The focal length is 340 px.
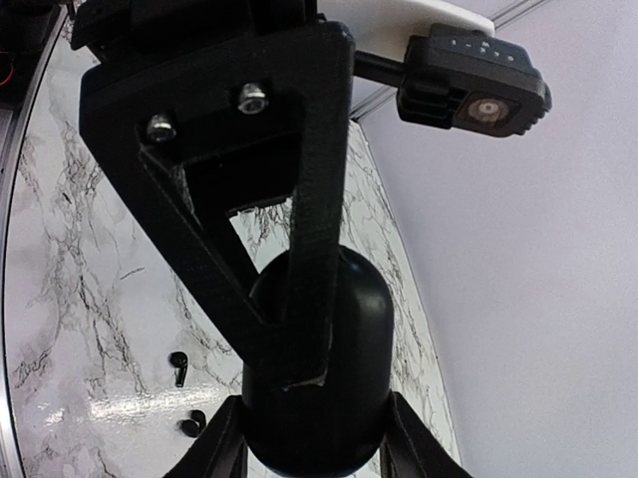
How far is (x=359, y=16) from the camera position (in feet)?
0.306

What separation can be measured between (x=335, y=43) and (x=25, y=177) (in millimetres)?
321

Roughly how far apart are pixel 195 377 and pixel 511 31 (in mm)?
925

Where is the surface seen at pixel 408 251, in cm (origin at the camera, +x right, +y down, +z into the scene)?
(22.5, 3.4, 77.2)

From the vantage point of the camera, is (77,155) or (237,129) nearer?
(237,129)

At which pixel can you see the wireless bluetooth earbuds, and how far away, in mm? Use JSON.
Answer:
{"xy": [180, 367], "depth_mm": 287}

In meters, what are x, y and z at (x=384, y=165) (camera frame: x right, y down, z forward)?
(0.185, -0.178, 0.837)

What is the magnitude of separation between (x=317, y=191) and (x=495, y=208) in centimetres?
69.4

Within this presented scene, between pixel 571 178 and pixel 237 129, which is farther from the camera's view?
pixel 571 178

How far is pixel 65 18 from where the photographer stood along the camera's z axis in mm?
315

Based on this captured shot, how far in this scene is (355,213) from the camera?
2.111 feet

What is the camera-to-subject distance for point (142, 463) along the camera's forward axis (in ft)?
0.724

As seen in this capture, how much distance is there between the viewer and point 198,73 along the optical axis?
64 mm

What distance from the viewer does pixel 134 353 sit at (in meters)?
0.263

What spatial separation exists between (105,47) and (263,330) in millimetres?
78

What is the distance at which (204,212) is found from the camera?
0.394ft

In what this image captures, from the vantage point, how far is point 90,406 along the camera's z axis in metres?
0.213

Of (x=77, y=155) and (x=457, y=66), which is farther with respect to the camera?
(x=77, y=155)
